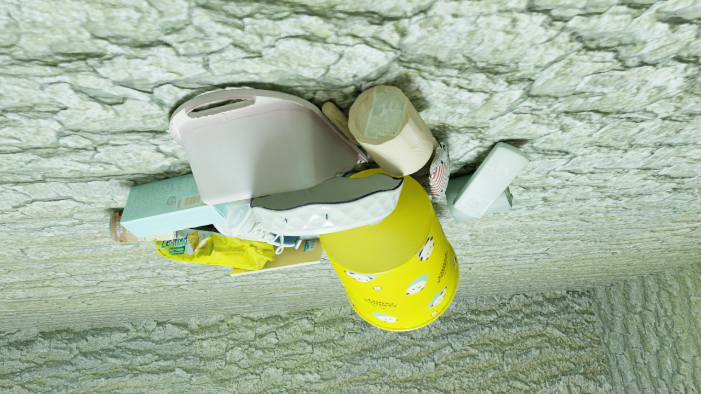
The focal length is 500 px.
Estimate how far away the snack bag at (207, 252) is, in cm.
104.5
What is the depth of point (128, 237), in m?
0.931
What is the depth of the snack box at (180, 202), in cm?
81.4
